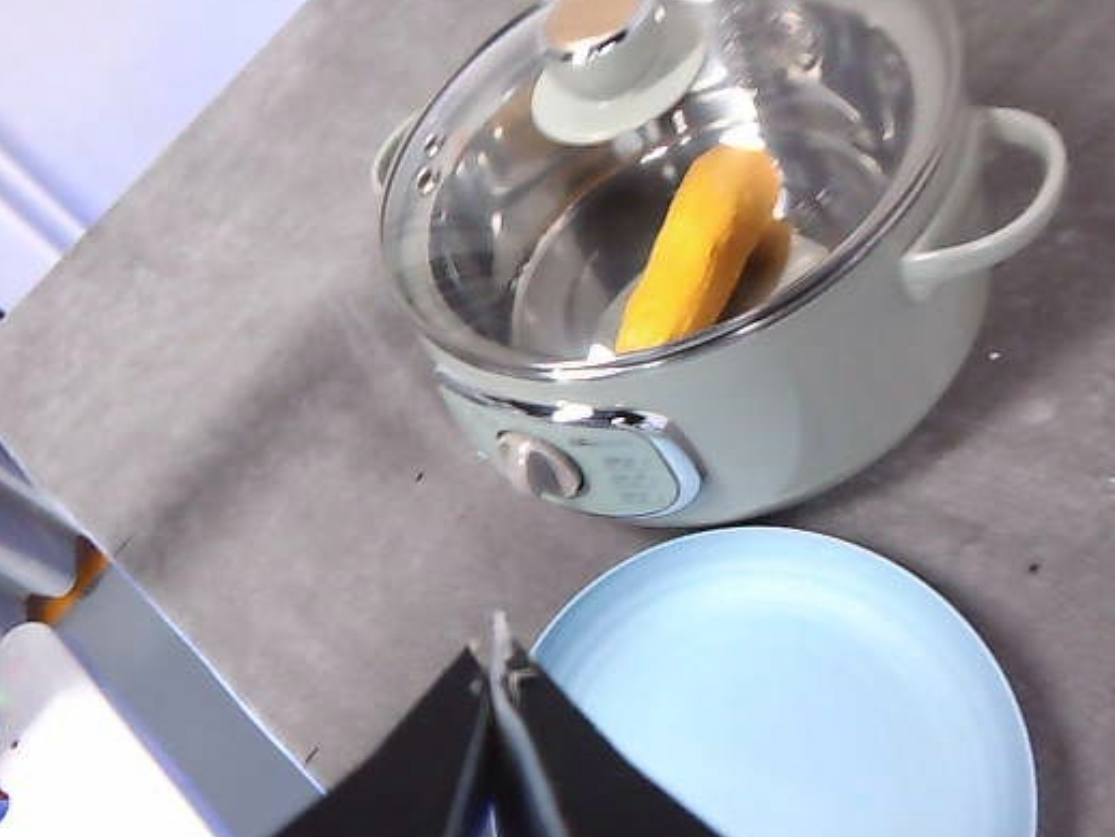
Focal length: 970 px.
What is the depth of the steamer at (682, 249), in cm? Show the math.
Real size ≈ 23.5 cm
Edge pixels: (461, 424), (959, 31)
Apparent size = √((959 − 461)² + (424 − 31)²) = 634 px
Depth = focal length × real size / apparent size = 970 × 23.5 / 634 = 36.0 cm
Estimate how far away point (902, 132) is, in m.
0.370
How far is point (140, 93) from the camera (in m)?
1.399
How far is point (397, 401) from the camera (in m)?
0.578
